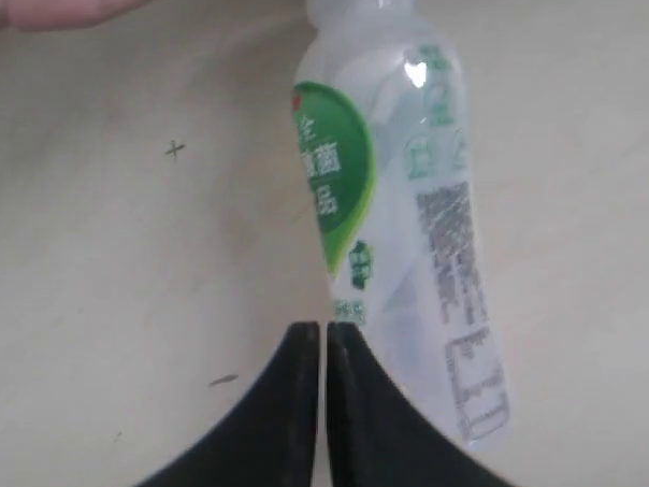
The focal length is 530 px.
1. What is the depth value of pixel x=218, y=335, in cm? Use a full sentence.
The distance between the lens and pixel x=218, y=335 is 24.3 centimeters.
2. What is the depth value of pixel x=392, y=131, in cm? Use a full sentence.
The distance between the lens and pixel x=392, y=131 is 16.5 centimeters.
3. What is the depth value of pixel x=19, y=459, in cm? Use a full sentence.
The distance between the lens and pixel x=19, y=459 is 25.9 centimeters.
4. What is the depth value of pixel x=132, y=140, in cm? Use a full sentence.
The distance between the lens and pixel x=132, y=140 is 23.9 centimeters.
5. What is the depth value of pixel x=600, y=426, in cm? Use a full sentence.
The distance between the lens and pixel x=600, y=426 is 22.8 centimeters.
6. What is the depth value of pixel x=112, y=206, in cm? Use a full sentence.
The distance between the lens and pixel x=112, y=206 is 24.3 centimeters.
